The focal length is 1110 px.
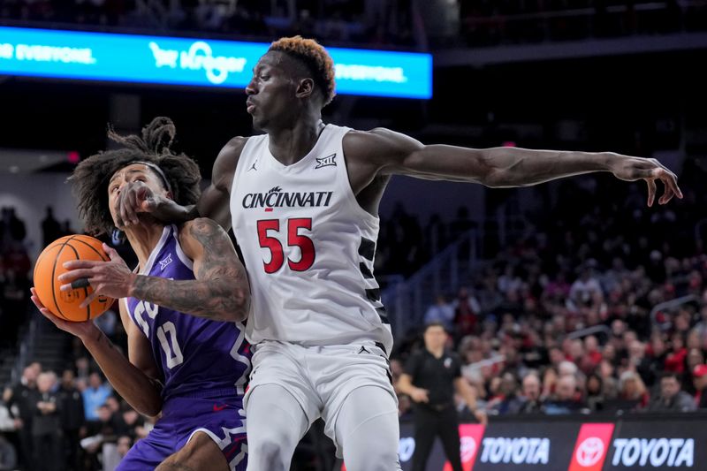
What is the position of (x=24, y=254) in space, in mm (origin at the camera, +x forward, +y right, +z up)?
(22891, -6775, -400)

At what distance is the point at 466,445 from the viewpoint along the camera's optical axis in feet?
39.7

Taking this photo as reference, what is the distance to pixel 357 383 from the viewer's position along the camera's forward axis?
170 inches

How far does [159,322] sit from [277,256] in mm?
690

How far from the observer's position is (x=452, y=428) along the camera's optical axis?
11094 mm

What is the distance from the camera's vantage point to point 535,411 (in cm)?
1246

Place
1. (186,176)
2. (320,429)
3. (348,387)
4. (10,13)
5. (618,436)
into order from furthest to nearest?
(10,13) → (320,429) → (618,436) → (186,176) → (348,387)

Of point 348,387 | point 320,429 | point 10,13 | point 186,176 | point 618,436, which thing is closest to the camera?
point 348,387

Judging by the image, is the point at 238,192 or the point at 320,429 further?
the point at 320,429

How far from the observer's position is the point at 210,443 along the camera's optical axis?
4684 mm

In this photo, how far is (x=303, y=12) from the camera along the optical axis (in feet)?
75.6

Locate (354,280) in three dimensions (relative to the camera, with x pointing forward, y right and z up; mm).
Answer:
(4555, 5, -185)

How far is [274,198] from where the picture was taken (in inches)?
181

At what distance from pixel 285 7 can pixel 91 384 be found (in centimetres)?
1022

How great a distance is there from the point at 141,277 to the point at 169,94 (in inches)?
681

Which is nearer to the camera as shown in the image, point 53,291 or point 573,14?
point 53,291

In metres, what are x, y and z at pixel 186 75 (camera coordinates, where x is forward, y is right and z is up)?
(20.62, -3.11, 2.97)

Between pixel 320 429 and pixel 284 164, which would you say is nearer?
pixel 284 164

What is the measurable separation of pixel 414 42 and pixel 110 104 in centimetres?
662

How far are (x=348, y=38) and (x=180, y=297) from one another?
1878 centimetres

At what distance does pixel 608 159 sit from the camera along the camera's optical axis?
423 cm

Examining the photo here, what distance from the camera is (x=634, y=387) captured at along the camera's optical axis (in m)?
12.6

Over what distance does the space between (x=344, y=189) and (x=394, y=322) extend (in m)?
16.9
